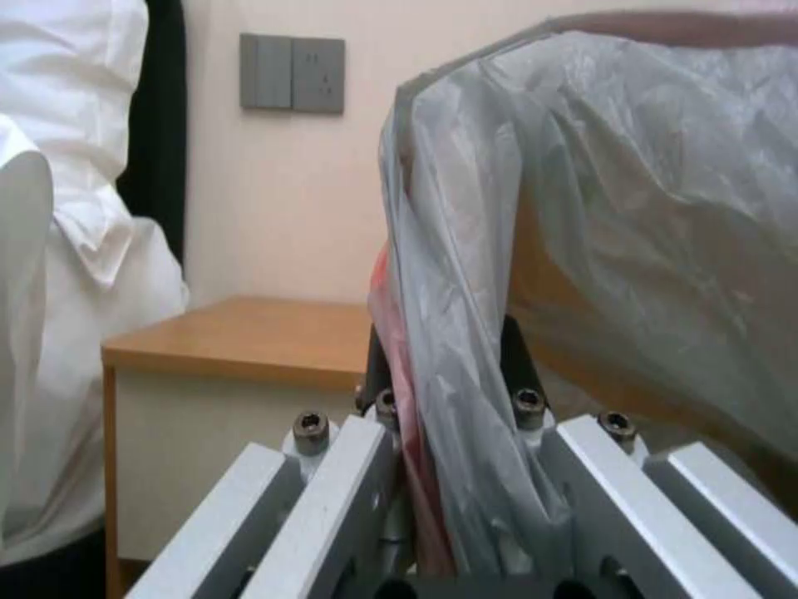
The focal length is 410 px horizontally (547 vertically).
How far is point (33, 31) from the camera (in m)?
0.456
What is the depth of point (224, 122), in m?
0.680
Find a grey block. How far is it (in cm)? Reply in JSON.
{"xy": [320, 59], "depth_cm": 65.8}
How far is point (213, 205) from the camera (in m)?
0.698
